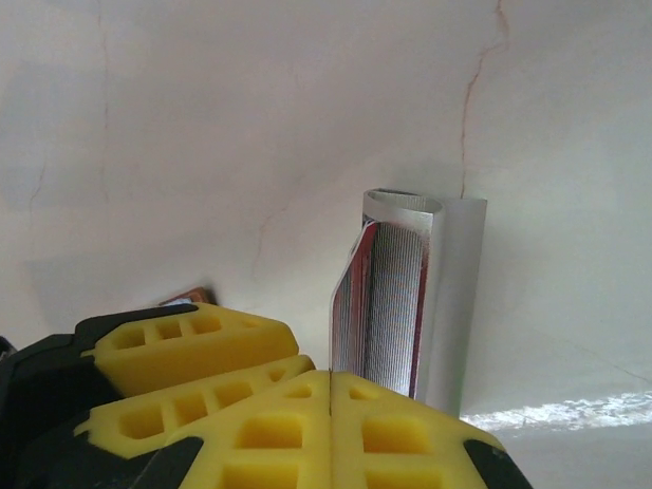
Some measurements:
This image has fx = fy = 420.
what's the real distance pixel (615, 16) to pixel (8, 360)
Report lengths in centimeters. Close to 19.9 centimeters.
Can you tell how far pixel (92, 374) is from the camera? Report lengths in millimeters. The depth is 114 millimeters.
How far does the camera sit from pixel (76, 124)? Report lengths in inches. Looks like 12.7 inches.
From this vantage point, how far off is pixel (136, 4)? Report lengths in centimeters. It's roughly 25.0 centimeters from the lens.
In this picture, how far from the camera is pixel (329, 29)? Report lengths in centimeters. Estimated at 17.3 centimeters.
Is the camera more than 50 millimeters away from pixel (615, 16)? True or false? True.
